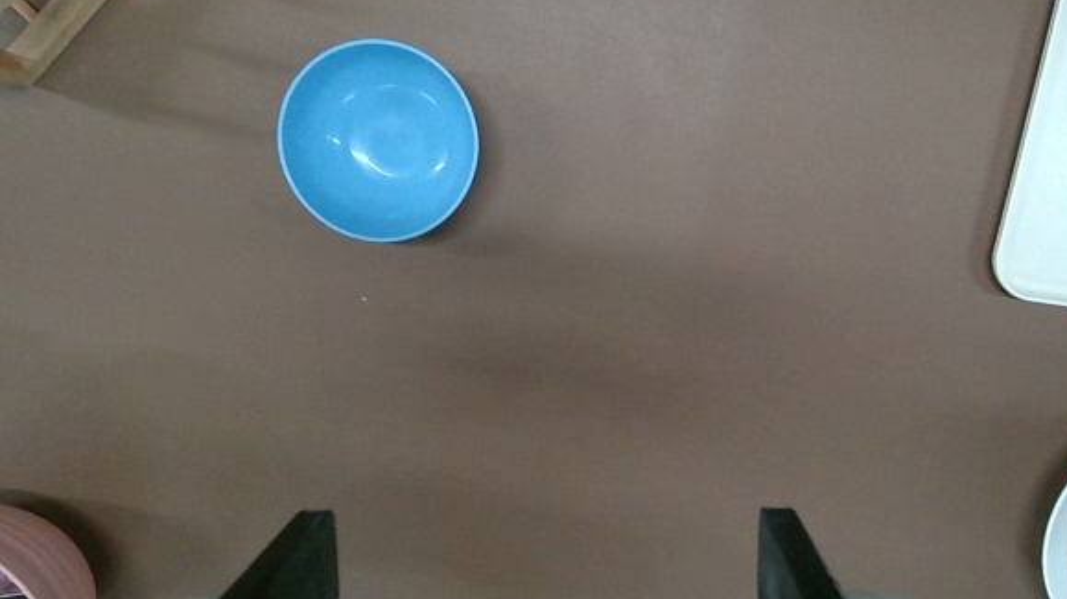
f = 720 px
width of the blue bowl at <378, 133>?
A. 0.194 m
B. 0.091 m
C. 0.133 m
C. 0.133 m
